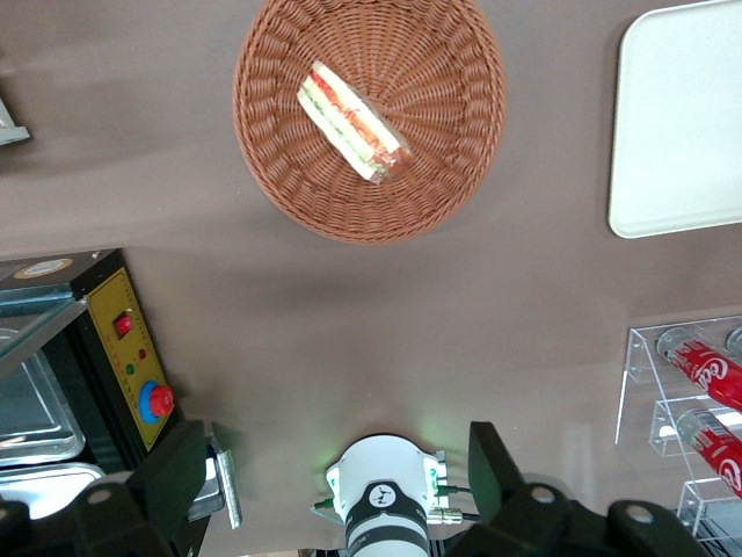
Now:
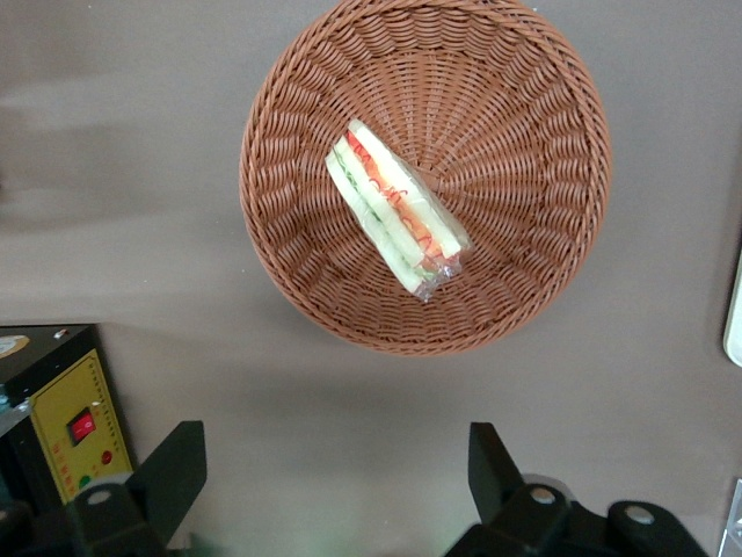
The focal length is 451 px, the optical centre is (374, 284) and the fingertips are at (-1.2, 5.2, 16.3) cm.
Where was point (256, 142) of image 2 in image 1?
[244, 82]
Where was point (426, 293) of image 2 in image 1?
[378, 178]
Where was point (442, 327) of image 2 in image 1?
[396, 220]
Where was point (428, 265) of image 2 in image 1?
[378, 159]
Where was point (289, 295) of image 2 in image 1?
[278, 203]
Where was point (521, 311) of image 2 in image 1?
[452, 201]
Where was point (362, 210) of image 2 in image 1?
[328, 127]
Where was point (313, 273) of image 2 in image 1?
[295, 186]
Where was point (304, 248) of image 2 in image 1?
[286, 168]
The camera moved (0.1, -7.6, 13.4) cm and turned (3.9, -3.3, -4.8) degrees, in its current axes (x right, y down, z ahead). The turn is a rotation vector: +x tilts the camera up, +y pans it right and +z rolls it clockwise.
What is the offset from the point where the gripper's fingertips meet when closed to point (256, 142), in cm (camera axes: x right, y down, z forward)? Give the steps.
In image 1: (244, 82)
Lens distortion: small
With the camera's turn undone = (244, 82) rotated by (-3.9, 3.3, 4.8) degrees = (290, 112)
Parallax in x = 290 - 256 = 34 px
Pixels from centre = 290 - 374 = -84 px
Depth = (focal length × move right - pixels from centre × move ahead) / parallax = (451 × 0.1 - (-84) × 13.4) / 34 = (45.1 - (-1125.6)) / 34 = 1170.7 / 34 = 34.4 cm
Right of the camera = (x - centre x) × depth / focal length = (256 - 374) × 34.4 / 451 = -9.0 cm
Down from the camera = (y - centre y) × depth / focal length = (142 - 284) × 34.4 / 451 = -10.8 cm
From the fingertips = (right, down, depth) - fingertips = (-9.0, -10.8, 34.4) - (-1.2, 5.2, 16.3) = (-7.8, -16.0, 18.1) cm
Is that point where the fingertips would close? no
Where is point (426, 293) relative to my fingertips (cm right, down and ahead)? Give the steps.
In image 1: (378, 178)
Lens distortion: small
With the camera's turn undone = (378, 178) rotated by (-3.9, 3.3, 4.8) degrees = (411, 211)
Parallax in y = 211 - 293 = -82 px
Pixels from centre = 211 - 284 = -73 px
Depth = (focal length × move down - pixels from centre × move ahead) / parallax = (451 × (-7.6) - (-73) × 13.4) / (-82) = (-3427.6 - (-978.2)) / (-82) = -2449.4 / (-82) = 29.9 cm
Right of the camera = (x - centre x) × depth / focal length = (426 - 374) × 29.9 / 451 = 3.4 cm
Down from the camera = (y - centre y) × depth / focal length = (293 - 284) × 29.9 / 451 = 0.6 cm
From the fingertips = (right, down, depth) - fingertips = (3.4, 0.6, 29.9) - (-1.2, 5.2, 16.3) = (4.6, -4.6, 13.6) cm
Is that point where the fingertips would close? no
